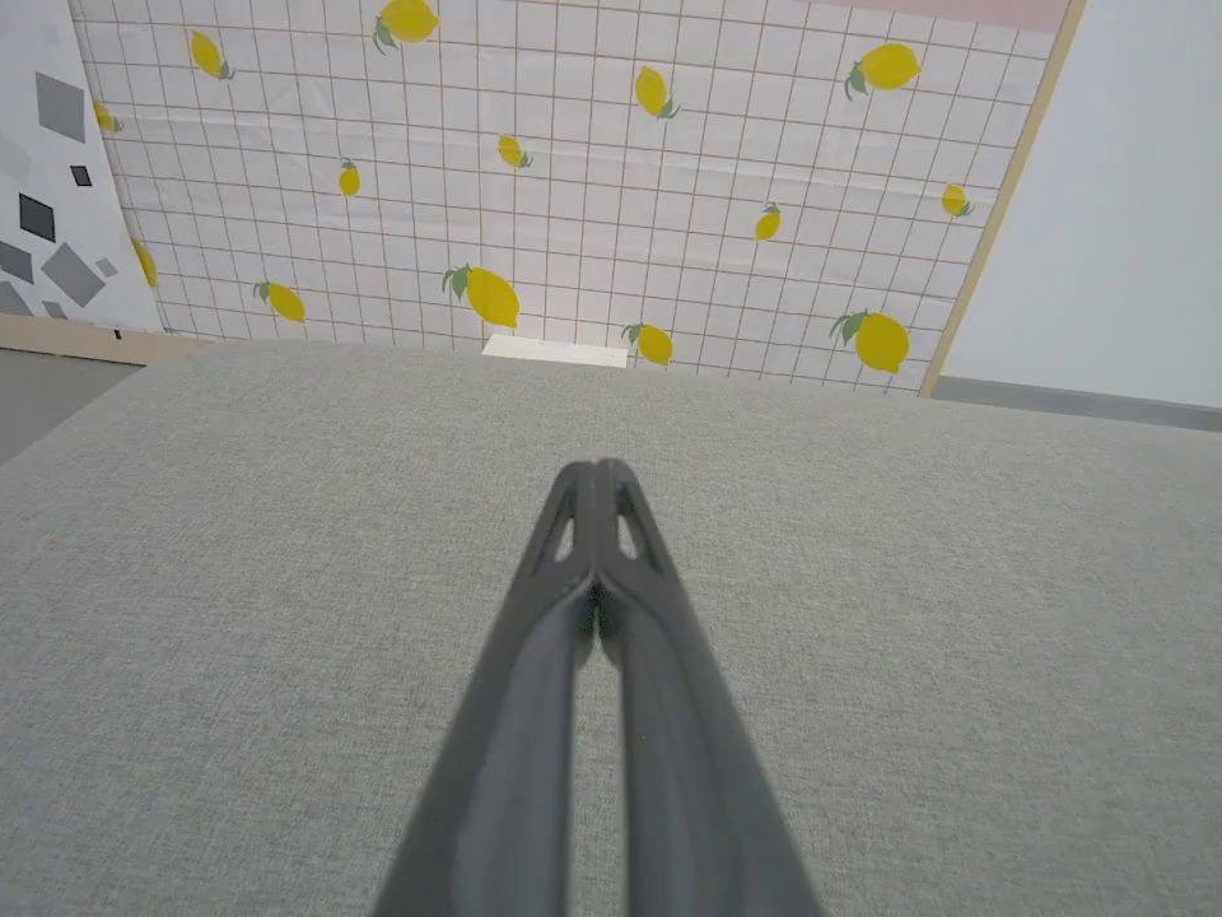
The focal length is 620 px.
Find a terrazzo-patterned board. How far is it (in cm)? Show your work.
Pixel: (680, 180)
Edge pixels: (122, 196), (997, 196)
Size in the image = 997 - 122 = 875 px
Actual size ~ 126.6 cm
Distance from the camera = focal length * actual size / size in the image = 620 * 126.6 / 875 = 89.7 cm
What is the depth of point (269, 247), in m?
0.963
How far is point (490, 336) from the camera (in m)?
0.992
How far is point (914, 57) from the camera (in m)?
0.735
